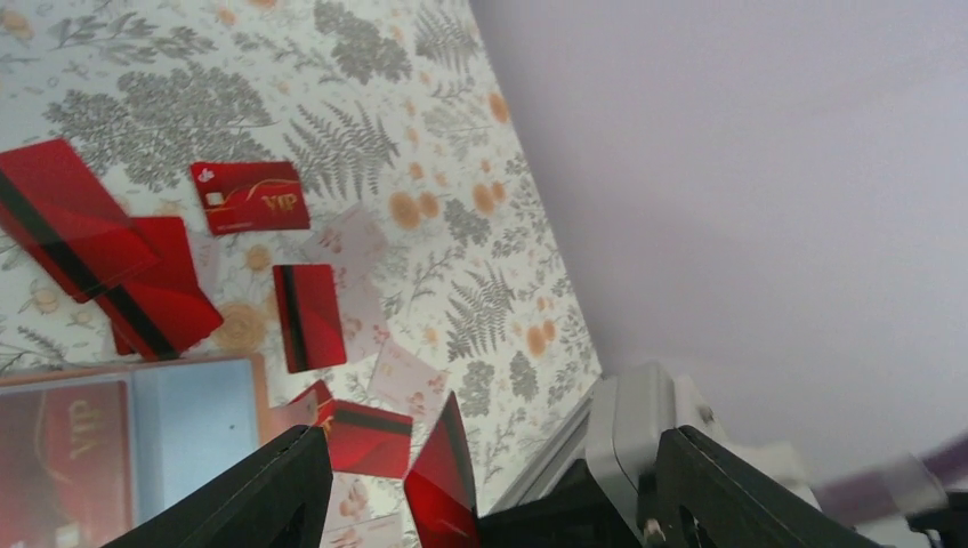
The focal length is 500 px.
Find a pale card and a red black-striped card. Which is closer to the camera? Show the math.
Pale card: at (408, 383), depth ≈ 46.0 cm
Red black-striped card: at (65, 219), depth ≈ 28.3 cm
Depths: 28.3 < 46.0
Closer: red black-striped card
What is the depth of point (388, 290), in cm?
47.0
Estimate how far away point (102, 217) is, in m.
0.297
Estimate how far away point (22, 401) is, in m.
0.247
